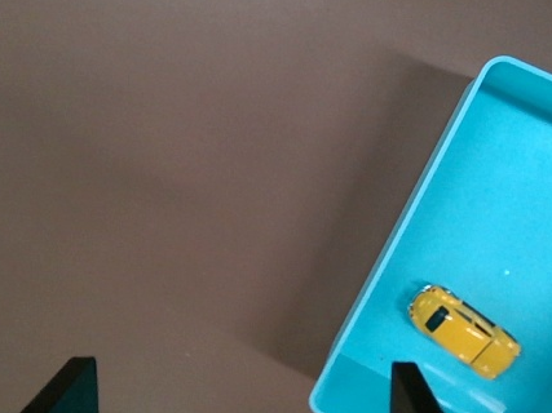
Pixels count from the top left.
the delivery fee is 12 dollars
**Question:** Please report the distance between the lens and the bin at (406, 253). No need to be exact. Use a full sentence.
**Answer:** Measured from the camera, the bin at (406, 253) is 489 millimetres away.

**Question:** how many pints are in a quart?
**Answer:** there are 2 pints in a quart.

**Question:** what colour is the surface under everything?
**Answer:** the surface is brown.

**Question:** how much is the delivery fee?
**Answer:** 12 dollars

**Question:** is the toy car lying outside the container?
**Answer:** no, it's inside the container

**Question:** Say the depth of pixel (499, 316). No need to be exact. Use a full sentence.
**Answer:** The camera sees pixel (499, 316) at a depth of 482 millimetres.

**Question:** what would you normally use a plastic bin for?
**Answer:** it's normally used for holding or storing things.

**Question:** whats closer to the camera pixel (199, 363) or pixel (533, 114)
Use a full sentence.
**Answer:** Out of pixel (199, 363) and pixel (533, 114), closest to the camera is pixel (533, 114).

